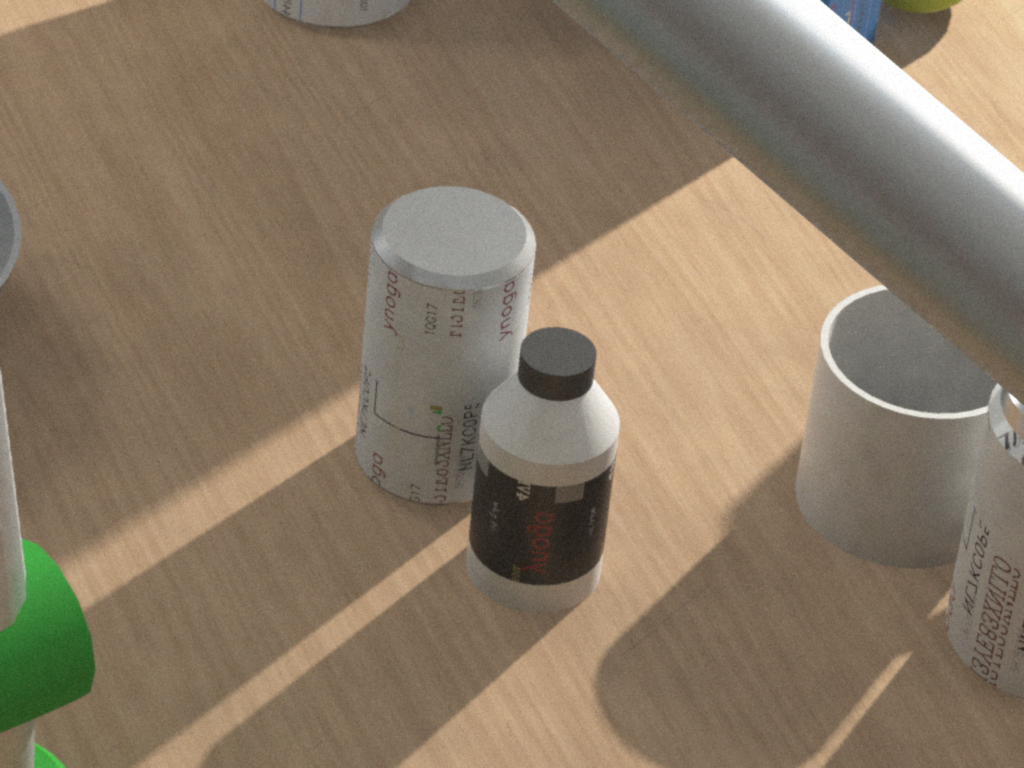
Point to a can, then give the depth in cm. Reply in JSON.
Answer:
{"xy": [439, 336], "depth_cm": 164.5}

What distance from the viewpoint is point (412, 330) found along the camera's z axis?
164.8 centimetres

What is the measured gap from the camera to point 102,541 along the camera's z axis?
65.95 inches

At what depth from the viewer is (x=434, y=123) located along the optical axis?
191.2 cm

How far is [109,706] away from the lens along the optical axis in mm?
1603

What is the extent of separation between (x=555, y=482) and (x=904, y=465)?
150mm

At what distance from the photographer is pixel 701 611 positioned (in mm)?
1673

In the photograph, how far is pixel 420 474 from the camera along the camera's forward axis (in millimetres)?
1693

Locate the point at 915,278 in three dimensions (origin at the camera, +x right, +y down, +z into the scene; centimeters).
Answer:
(10.9, -2.9, 112.0)

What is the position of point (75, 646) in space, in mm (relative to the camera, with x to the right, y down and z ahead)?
(-154, 92, 1453)

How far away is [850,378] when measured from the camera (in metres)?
1.74

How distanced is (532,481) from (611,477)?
0.04 metres

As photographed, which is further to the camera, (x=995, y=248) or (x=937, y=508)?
(x=937, y=508)

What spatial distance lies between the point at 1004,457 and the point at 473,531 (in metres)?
0.22

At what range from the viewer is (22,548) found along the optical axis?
57.06 inches

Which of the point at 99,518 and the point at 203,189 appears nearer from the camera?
the point at 99,518

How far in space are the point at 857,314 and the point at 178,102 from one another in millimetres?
370
